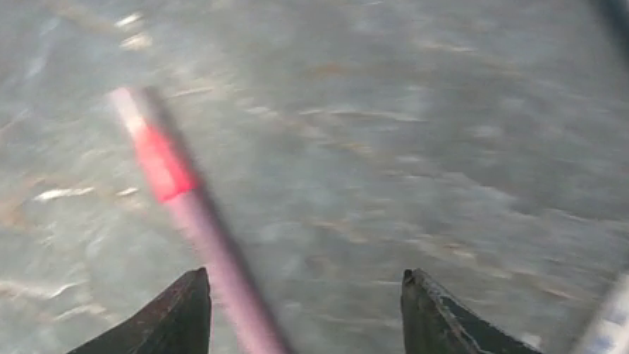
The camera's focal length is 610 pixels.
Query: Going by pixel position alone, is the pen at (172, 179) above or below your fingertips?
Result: above
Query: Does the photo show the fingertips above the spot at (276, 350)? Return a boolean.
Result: true
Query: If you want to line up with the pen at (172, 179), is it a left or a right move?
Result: left
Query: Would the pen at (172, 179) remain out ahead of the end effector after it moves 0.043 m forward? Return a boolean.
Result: true
